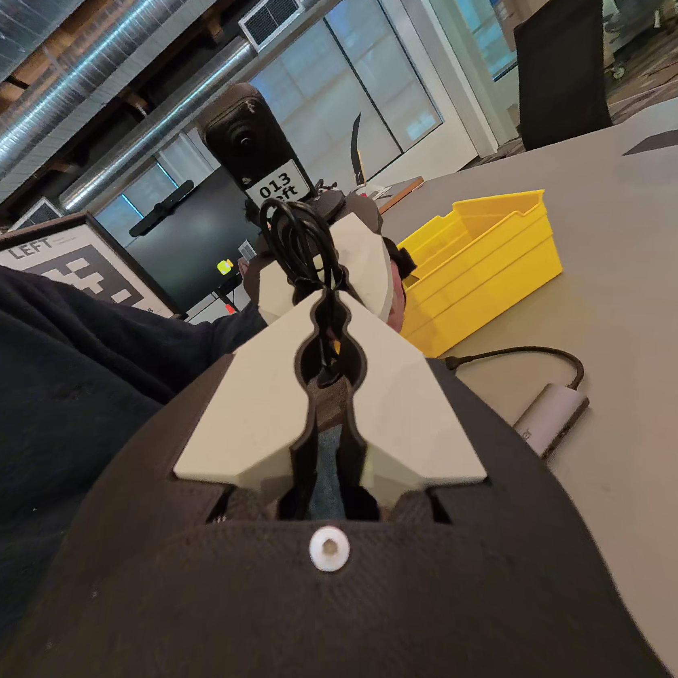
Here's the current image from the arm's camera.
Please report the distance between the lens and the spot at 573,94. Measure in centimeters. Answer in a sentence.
The depth of the spot at 573,94 is 100.6 cm.
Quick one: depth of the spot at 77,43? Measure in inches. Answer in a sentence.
From the viewpoint of this photo, the spot at 77,43 is 91.0 in away.
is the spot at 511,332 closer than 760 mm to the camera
yes
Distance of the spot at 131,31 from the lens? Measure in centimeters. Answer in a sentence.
The spot at 131,31 lies at roughly 236.7 cm from the camera.
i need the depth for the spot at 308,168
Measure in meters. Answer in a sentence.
The estimated depth of the spot at 308,168 from the camera is 4.627 m.
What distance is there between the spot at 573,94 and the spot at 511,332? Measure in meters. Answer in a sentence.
Going straight from the spot at 573,94 to the spot at 511,332 covers 1.127 m.
